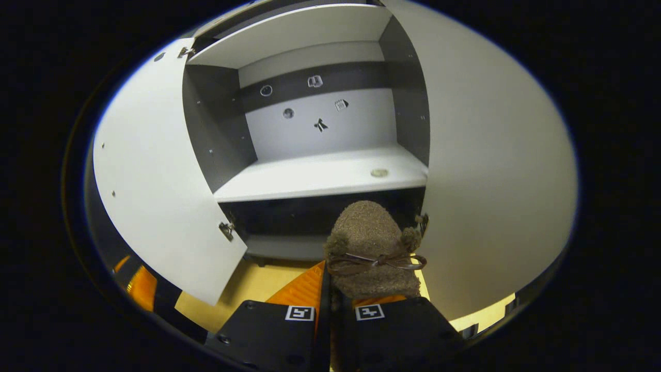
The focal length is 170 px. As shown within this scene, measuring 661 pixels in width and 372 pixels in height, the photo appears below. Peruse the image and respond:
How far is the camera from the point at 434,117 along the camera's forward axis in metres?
0.189

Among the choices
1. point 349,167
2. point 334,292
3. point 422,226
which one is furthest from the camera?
point 349,167

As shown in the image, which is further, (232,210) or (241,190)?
(232,210)

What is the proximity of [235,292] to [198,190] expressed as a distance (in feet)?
1.255

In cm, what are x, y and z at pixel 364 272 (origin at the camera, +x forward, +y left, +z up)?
(10.3, -2.3, -6.6)

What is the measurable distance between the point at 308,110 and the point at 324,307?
543mm

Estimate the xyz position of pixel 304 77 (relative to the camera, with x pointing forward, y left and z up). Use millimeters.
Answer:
(403, 86, 404)

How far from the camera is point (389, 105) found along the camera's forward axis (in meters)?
0.436

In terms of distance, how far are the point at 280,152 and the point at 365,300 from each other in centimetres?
56.5

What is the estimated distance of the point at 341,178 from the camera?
309 mm

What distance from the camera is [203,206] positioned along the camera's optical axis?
0.283 metres

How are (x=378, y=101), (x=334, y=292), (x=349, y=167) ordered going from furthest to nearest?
(x=378, y=101) → (x=349, y=167) → (x=334, y=292)

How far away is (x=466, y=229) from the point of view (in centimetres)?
15.2

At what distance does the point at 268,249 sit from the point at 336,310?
0.386 meters

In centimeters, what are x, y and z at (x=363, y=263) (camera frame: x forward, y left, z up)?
(11.1, -2.4, -6.2)

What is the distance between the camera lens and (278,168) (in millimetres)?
430

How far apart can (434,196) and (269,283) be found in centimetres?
51.2

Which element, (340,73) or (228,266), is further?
(340,73)

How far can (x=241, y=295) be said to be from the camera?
359 mm

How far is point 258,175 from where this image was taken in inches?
15.92

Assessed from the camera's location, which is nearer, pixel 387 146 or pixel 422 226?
pixel 422 226

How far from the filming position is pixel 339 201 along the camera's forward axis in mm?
570

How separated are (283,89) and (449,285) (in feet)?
2.289
